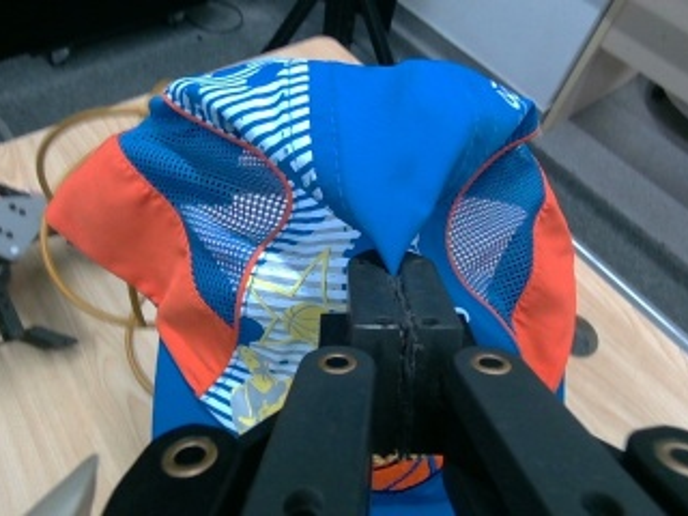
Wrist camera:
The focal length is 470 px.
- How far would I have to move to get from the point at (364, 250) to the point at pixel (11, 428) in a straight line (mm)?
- 399 millimeters
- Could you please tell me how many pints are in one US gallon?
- Eight pints
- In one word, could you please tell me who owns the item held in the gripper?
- Unknown
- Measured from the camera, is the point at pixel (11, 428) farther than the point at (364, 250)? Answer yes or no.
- yes
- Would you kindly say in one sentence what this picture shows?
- The picture shows a black gripper holding a colourful blue and orange fabric cap above a light wood surface.
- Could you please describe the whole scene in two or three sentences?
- A black gripper is pinching the fabric of a blue and orange cap with mesh panels, white stripes and a basketball print. Below it is a light wood surface, with a looped yellowish-brown tube or cable on the left. Grey flooring and some dark and pale furniture or equipment can be seen in the background.
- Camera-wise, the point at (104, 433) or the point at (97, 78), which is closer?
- the point at (104, 433)
